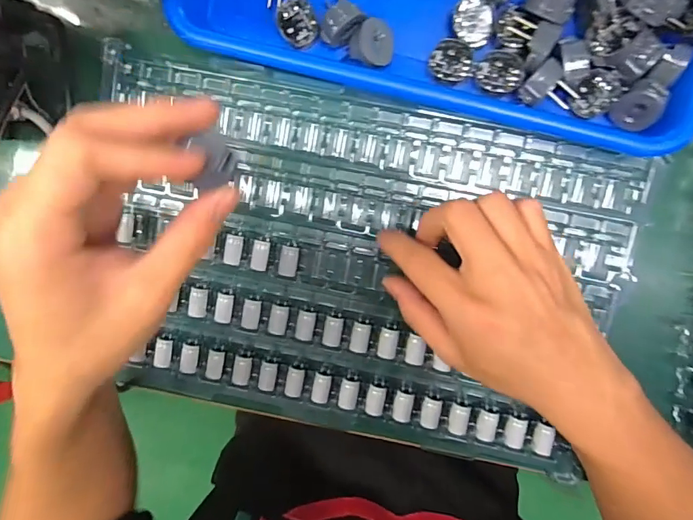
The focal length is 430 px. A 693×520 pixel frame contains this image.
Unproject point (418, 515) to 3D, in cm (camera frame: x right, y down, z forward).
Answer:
(5.5, 19.7, 33.5)

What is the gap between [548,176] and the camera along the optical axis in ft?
0.923

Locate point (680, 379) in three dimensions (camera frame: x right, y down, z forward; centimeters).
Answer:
(22.8, 8.2, 29.5)

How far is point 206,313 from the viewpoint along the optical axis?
308 millimetres

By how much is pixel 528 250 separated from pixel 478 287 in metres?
0.034

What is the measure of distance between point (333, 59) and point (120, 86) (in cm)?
14.4

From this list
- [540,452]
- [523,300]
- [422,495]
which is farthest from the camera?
[422,495]

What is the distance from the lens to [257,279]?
0.301 meters

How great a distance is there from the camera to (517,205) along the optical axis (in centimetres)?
23.2

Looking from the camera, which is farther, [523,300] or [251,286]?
[251,286]

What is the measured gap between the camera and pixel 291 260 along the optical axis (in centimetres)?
29.7

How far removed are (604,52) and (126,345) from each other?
0.958 feet

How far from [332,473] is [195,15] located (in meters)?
0.370

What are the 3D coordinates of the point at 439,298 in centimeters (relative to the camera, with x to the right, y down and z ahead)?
(4.9, 2.0, 22.5)

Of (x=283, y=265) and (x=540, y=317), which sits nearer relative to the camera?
(x=540, y=317)

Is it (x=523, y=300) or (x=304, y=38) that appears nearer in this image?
(x=523, y=300)

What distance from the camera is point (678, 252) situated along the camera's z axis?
297 millimetres

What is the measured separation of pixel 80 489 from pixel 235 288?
14.9 centimetres

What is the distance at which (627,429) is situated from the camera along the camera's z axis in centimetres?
23.3

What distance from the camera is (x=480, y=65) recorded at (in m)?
0.270

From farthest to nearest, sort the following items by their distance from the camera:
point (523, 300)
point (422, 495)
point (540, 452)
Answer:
point (422, 495)
point (540, 452)
point (523, 300)

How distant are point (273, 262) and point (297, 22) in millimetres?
157

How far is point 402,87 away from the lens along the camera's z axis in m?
0.275
